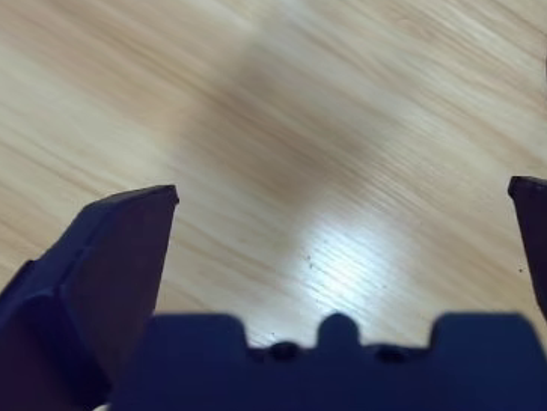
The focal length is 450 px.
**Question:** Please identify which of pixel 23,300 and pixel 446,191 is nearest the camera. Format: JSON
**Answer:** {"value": "pixel 23,300"}

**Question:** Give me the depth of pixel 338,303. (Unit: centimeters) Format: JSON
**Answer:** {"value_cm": 28.4}

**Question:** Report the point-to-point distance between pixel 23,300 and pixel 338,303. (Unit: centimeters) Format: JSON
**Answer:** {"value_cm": 23.0}

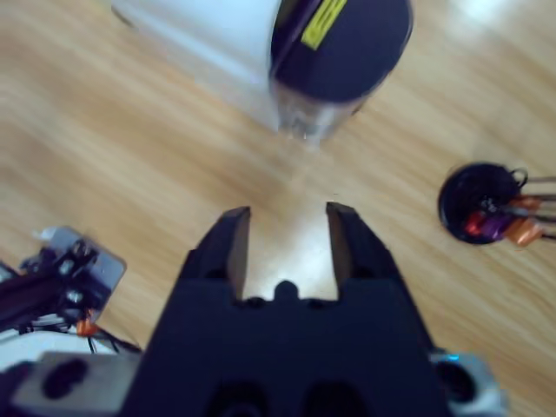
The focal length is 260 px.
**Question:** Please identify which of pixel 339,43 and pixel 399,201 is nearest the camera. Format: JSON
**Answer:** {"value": "pixel 339,43"}

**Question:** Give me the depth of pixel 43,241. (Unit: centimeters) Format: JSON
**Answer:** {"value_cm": 37.2}

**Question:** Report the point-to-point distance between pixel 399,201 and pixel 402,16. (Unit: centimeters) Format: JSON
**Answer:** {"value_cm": 22.7}

